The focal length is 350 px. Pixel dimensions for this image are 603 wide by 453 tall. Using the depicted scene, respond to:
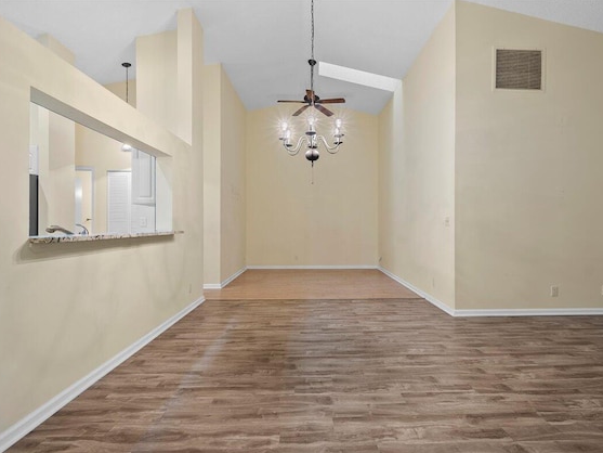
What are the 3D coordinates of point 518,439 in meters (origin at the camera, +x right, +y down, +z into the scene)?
(1.16, 1.14, 1.85)

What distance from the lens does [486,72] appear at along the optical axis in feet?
14.3

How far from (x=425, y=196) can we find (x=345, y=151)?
436 cm

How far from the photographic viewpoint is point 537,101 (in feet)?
14.3

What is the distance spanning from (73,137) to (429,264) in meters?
5.65

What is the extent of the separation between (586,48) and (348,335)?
4.67 m

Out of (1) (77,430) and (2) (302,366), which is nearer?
(1) (77,430)

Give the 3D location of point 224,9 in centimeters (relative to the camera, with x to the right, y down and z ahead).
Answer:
(-104, -293, 482)

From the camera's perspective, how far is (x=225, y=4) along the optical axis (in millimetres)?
4716

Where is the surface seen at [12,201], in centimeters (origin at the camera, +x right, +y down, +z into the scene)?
(-157, -14, 197)

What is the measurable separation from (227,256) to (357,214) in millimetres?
3906

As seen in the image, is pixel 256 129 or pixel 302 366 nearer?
pixel 302 366

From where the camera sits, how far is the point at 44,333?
2157mm

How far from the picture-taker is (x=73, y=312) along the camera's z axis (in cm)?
242

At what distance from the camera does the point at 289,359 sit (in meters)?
3.02

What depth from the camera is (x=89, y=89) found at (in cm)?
268

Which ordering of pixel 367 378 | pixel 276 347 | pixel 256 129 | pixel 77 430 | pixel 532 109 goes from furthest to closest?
pixel 256 129, pixel 532 109, pixel 276 347, pixel 367 378, pixel 77 430

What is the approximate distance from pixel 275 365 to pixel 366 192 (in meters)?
7.16

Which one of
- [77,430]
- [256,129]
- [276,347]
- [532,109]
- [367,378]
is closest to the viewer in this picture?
[77,430]

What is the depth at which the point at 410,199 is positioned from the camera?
6303 millimetres

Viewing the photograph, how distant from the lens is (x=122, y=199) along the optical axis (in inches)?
290

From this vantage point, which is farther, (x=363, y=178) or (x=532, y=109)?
(x=363, y=178)

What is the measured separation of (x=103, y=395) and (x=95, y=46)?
4962 millimetres
